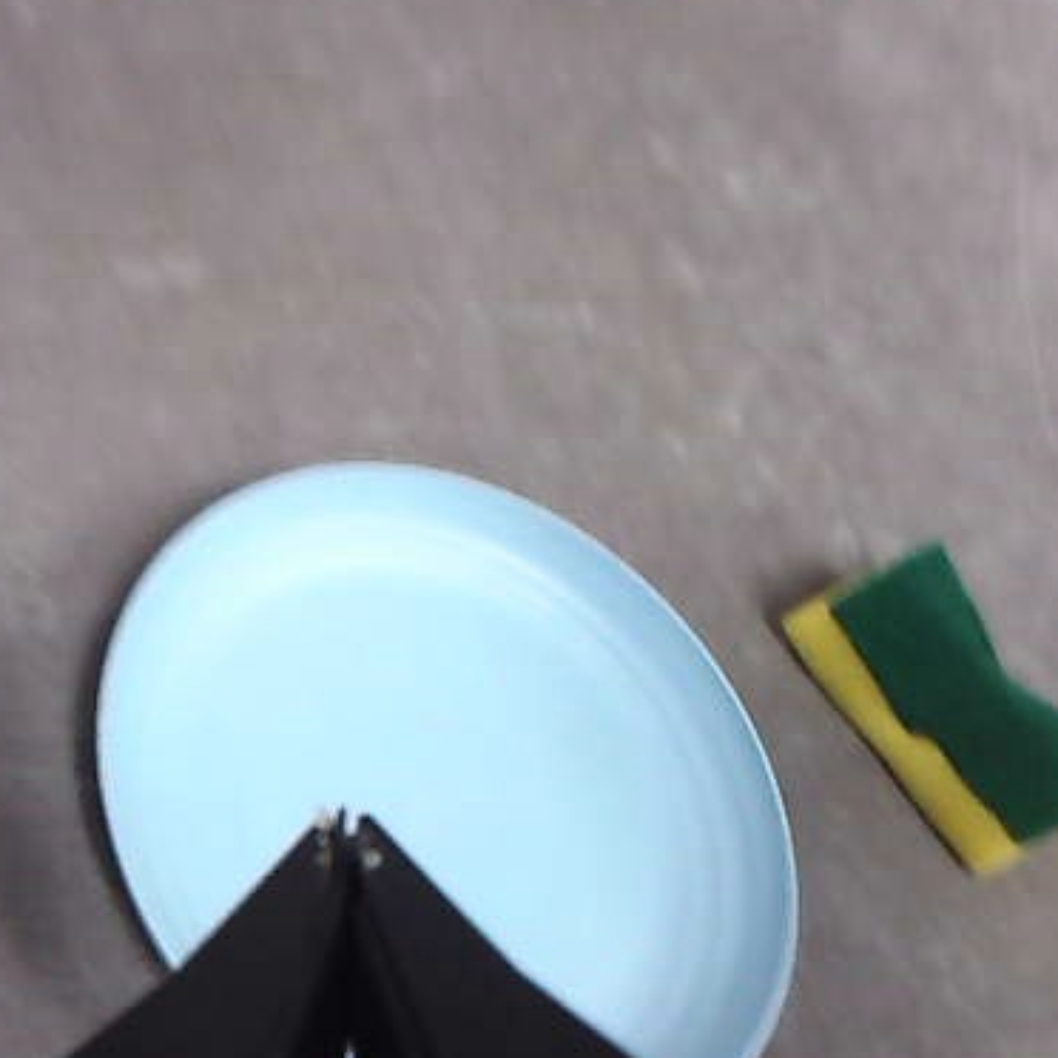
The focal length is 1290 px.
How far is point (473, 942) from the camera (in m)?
0.102
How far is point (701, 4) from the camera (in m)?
0.743
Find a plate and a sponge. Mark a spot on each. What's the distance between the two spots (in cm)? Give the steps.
Plate: pixel (447, 746), depth: about 37.4 cm
Sponge: pixel (951, 703), depth: about 43.6 cm
Gap across the image: about 17.4 cm
Depth gap = 43.6 - 37.4 = 6.2 cm
Total distance = sqrt(gap across the image^2 + depth gap^2) = sqrt(17.4^2 + 6.2^2) = 18.5 cm
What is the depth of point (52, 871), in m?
0.313
